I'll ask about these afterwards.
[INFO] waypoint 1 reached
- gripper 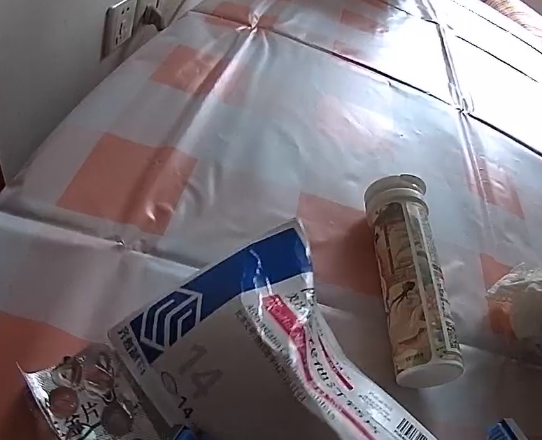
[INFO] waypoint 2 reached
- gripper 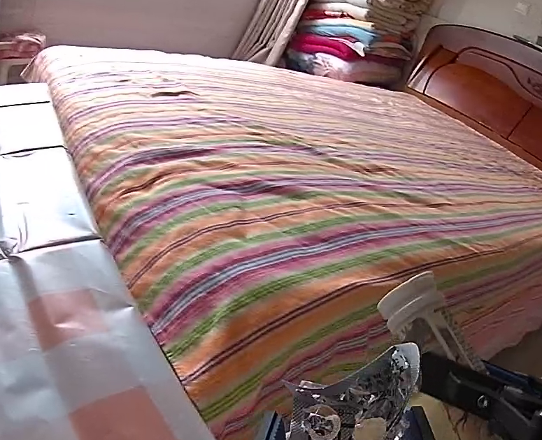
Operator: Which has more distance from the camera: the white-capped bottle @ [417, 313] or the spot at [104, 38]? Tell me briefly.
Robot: Farther: the spot at [104, 38]
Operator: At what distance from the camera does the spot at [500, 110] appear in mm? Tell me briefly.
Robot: The camera is 2034 millimeters from the spot at [500, 110].
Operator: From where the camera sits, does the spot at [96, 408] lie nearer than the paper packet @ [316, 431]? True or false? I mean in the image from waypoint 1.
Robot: false
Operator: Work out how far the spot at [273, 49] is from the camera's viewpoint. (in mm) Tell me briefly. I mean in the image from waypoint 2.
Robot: Looks like 2744 millimeters.
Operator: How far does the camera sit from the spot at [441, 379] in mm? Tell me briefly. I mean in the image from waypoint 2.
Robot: The spot at [441, 379] sits about 165 millimeters away.
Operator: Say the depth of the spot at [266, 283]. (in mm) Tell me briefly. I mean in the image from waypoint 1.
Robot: It's about 138 millimeters away.
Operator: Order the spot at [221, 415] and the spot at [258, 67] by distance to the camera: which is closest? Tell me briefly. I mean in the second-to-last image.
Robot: The spot at [221, 415] is closest.
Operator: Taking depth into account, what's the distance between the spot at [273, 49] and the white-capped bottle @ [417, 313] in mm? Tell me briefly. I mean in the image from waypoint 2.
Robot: roughly 2825 millimeters
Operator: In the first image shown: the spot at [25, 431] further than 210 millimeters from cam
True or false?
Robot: false
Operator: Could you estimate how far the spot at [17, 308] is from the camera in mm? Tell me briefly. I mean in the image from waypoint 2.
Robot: The spot at [17, 308] sits about 294 millimeters away.
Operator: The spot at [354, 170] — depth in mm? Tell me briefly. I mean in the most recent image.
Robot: Looks like 772 millimeters.
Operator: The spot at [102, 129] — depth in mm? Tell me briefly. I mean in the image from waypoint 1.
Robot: 223 millimeters, roughly.
